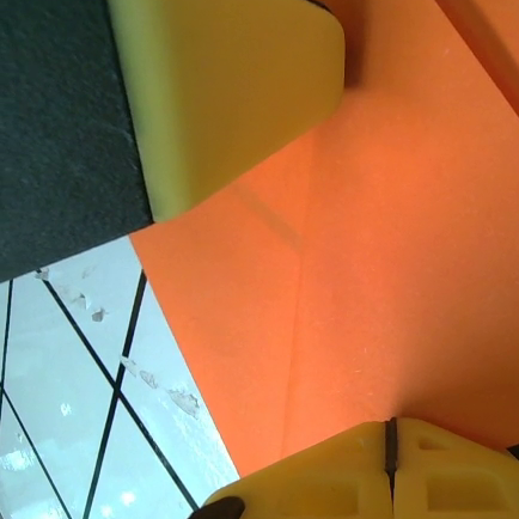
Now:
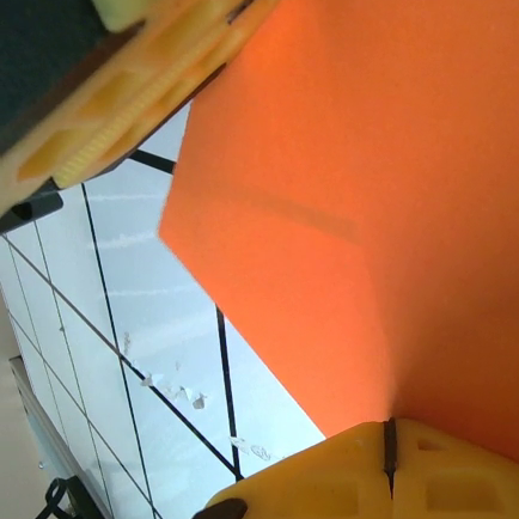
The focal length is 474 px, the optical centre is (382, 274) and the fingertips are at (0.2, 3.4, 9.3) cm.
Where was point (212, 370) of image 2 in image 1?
[123, 289]
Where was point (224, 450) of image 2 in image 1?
[111, 366]
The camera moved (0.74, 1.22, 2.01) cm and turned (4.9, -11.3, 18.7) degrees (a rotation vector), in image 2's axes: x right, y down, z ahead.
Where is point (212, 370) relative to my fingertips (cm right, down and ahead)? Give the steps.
In image 1: (123, 289)
Lens distortion: small
Corrected for the turn = (123, 289) rotated by (-4.9, 11.3, -18.7) degrees = (253, 389)
Shift in x = 253 − 212 = 41 px
Pixels from centre = 253 − 382 = -129 px
Depth = (focal length × move right − pixels from centre × move ahead) / shift = (474 × 0.74 − (-129) × 2.01) / 41 = (350.76 − (-259.29)) / 41 = 610.05 / 41 = 14.9 cm
Right of the camera = (x − centre x) × depth / focal length = (212 − 382) × 14.9 / 474 = -5.3 cm
Down from the camera = (y − centre y) × depth / focal length = (370 − 274) × 14.9 / 474 = 3.0 cm
From the fingertips = (right, down, depth) − fingertips = (-5.3, 3.0, 14.9) − (0.2, 3.4, 9.3) = (-5.5, -0.4, 5.6) cm
Between the fingers? no
